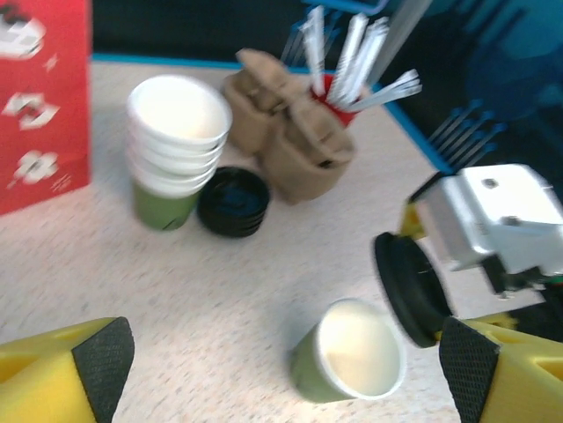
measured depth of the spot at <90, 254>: 0.372 m
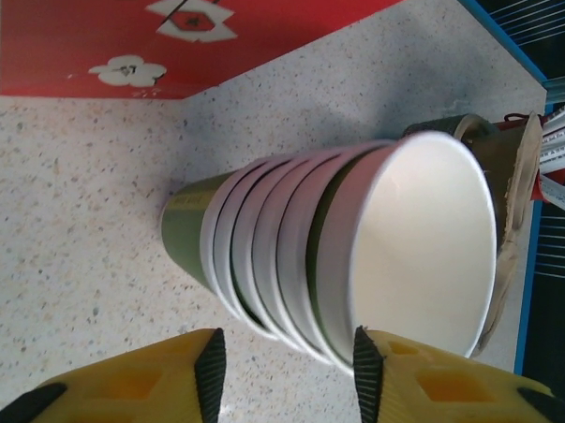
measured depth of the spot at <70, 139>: 0.222 m
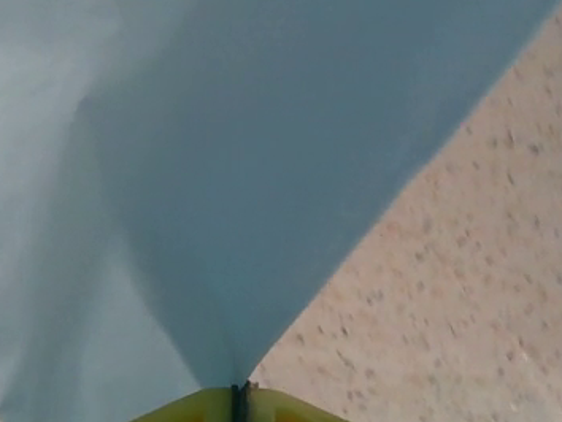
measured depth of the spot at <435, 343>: 0.242 m
